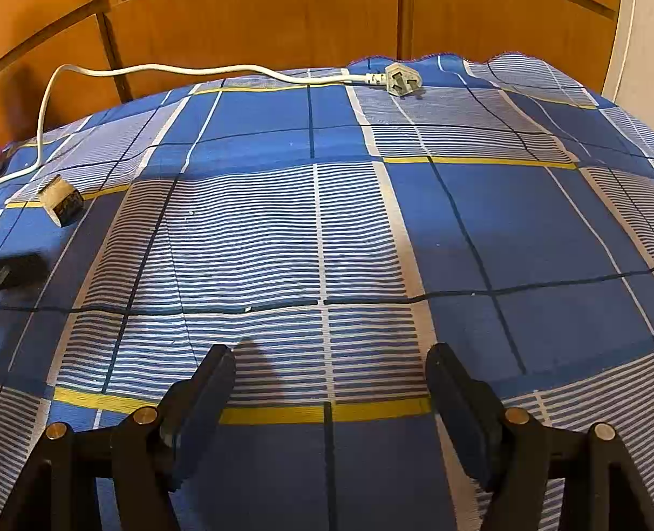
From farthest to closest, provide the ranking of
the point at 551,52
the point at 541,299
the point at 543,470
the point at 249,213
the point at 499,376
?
1. the point at 551,52
2. the point at 249,213
3. the point at 541,299
4. the point at 499,376
5. the point at 543,470

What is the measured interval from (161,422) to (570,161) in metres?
0.30

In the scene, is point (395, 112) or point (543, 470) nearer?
point (543, 470)

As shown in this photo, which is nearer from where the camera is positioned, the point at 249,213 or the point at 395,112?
the point at 249,213

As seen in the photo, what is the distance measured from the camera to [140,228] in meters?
0.17

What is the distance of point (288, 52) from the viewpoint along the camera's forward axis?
0.35 meters

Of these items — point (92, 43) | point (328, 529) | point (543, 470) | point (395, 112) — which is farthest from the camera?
point (92, 43)

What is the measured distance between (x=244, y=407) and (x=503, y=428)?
0.08 m

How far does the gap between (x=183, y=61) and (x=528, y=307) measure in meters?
0.44

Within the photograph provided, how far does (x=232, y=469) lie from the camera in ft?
0.30

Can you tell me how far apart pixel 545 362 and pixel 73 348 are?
0.21 meters

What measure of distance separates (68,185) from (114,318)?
0.406 ft

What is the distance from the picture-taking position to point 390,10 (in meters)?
0.31

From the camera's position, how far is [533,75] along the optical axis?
1.080 ft

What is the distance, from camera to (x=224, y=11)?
29.7cm

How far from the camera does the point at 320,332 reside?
12.7cm

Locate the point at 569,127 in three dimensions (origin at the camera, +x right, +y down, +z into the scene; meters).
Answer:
(0.248, -0.140, 0.250)

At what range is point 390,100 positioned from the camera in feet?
0.91

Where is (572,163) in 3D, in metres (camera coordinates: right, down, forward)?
(0.199, -0.082, 0.205)

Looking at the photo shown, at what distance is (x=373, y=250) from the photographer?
154mm

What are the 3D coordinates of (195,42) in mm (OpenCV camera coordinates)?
(-165, -276, 321)

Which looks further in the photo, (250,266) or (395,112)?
(395,112)
